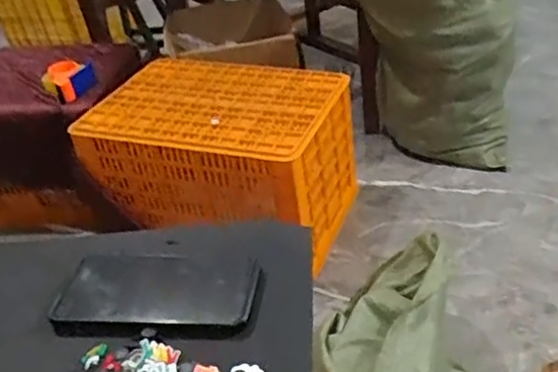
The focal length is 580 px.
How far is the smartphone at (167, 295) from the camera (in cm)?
49.3
